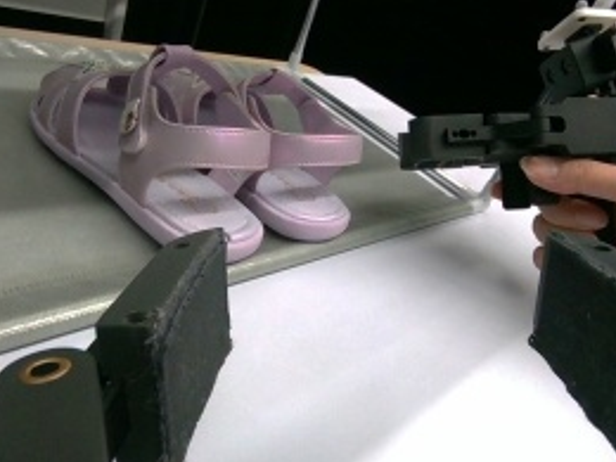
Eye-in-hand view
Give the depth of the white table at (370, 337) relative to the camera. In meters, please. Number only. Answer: 0.250
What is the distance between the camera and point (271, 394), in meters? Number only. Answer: 0.202
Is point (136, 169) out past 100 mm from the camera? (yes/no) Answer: yes
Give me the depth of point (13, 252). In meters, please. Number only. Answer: 0.213
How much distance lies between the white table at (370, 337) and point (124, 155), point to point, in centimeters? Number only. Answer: 14.2
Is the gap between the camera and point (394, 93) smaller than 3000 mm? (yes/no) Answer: yes
